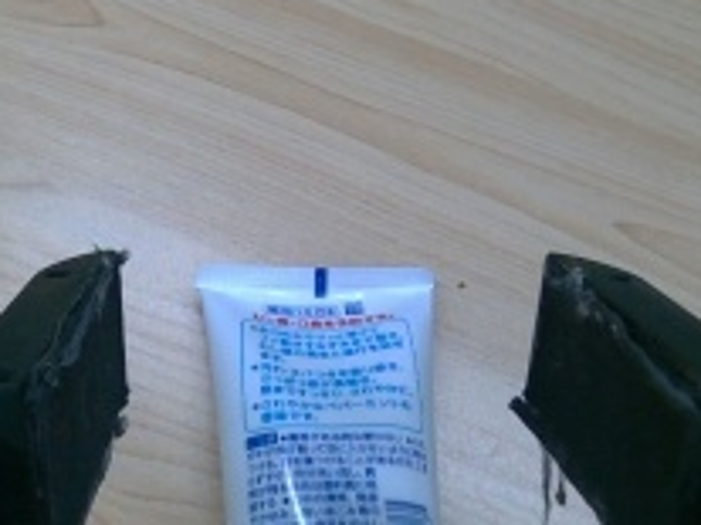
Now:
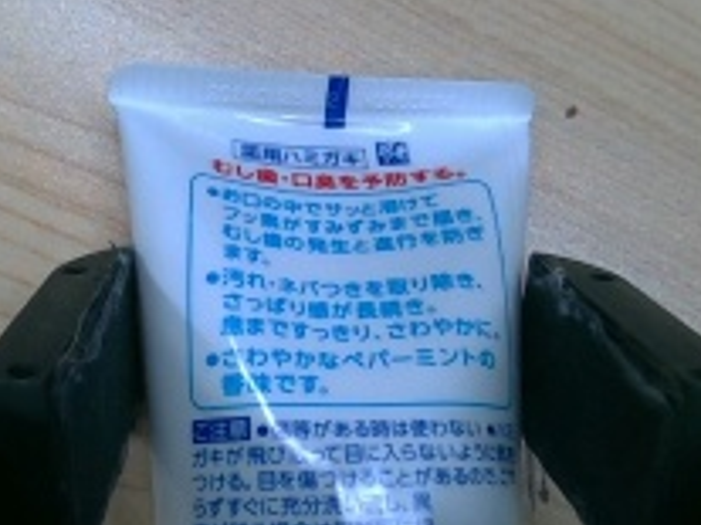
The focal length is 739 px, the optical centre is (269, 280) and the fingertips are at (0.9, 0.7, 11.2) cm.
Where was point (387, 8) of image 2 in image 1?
[349, 234]
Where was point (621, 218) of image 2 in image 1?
[496, 343]
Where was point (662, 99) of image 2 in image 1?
[515, 276]
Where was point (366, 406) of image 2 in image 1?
[339, 426]
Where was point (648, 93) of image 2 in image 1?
[506, 273]
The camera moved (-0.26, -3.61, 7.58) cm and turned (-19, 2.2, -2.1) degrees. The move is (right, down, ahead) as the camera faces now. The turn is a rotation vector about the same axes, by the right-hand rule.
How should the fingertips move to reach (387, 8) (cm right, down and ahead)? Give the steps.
In image 1: (349, 234)
Lens distortion: small
With the camera's turn undone = (349, 234) rotated by (19, -2.2, 2.1) degrees = (332, -24)
Disparity in x = 332 - 387 = -55 px
Pixels from centre = 332 - 269 = 63 px
Depth = (focal length × move right - pixels from centre × move ahead) / disparity = (739 × (-0.26) - 63 × 7.58) / (-55) = (-192.14 - 477.54) / (-55) = -669.68 / (-55) = 12.2 cm
Right of the camera = (x - centre x) × depth / focal length = (387 - 269) × 12.2 / 739 = 1.9 cm
Down from the camera = (y - centre y) × depth / focal length = (8 - 280) × 12.2 / 739 = -4.5 cm
From the fingertips = (right, down, depth) - fingertips = (1.9, -4.5, 12.2) - (0.9, 0.7, 11.2) = (1.0, -5.2, 1.0) cm
Would closing now pinch that exact spot? no
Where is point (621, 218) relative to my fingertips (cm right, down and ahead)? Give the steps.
In image 1: (496, 343)
Lens distortion: small
With the camera's turn undone = (496, 343) rotated by (19, -2.2, 2.1) degrees = (472, 103)
Disparity in x = 472 - 621 = -149 px
Pixels from centre = 472 - 269 = 203 px
Depth = (focal length × move right - pixels from centre × move ahead) / disparity = (739 × (-0.26) - 203 × 7.58) / (-149) = (-192.14 - 1538.74) / (-149) = -1730.88 / (-149) = 11.6 cm
Right of the camera = (x - centre x) × depth / focal length = (621 - 269) × 11.6 / 739 = 5.5 cm
Down from the camera = (y - centre y) × depth / focal length = (218 - 280) × 11.6 / 739 = -1.0 cm
From the fingertips = (right, down, depth) - fingertips = (5.5, -1.0, 11.6) - (0.9, 0.7, 11.2) = (4.6, -1.7, 0.4) cm
Would closing now pinch that exact spot? maybe
